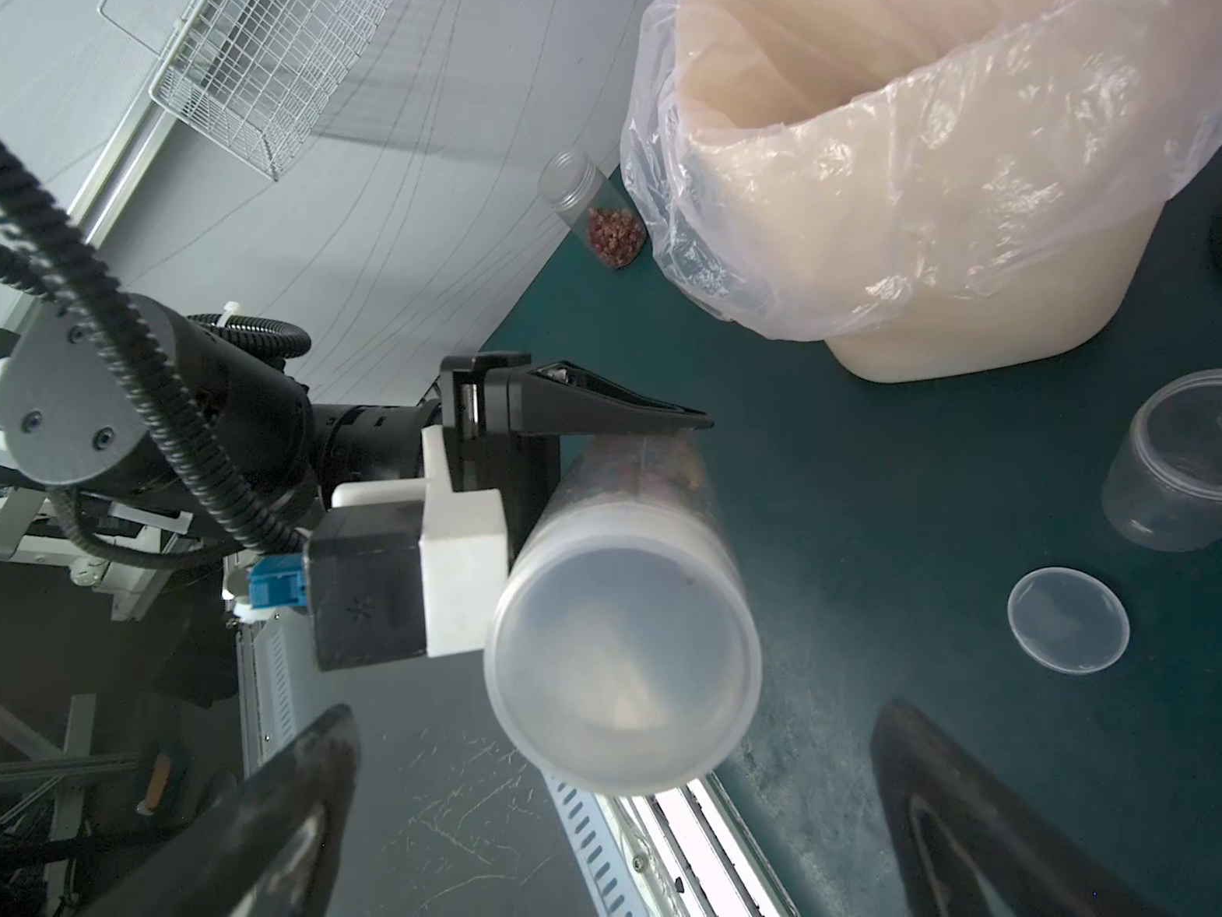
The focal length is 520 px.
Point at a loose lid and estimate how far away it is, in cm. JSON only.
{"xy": [1068, 621], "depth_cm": 31.1}
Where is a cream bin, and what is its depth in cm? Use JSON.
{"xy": [978, 226], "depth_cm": 20.1}
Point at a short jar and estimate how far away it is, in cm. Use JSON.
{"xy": [595, 211], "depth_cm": 57.9}
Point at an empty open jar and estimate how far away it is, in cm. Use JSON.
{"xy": [1213, 462], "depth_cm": 23.6}
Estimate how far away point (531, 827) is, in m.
0.459
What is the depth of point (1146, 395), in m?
0.329
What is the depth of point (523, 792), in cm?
47.4
